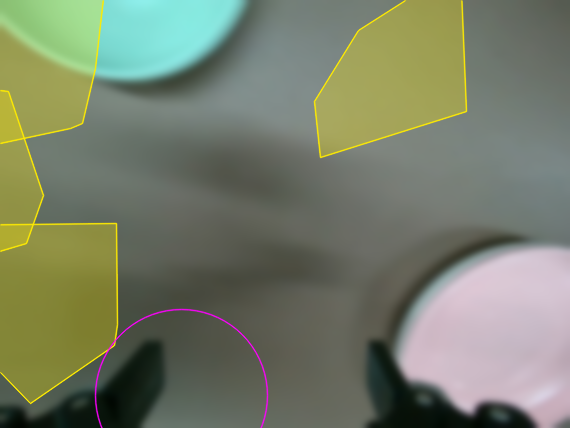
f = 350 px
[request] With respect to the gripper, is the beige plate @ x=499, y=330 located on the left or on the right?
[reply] right
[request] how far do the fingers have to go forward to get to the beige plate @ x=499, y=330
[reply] roughly 13.4cm
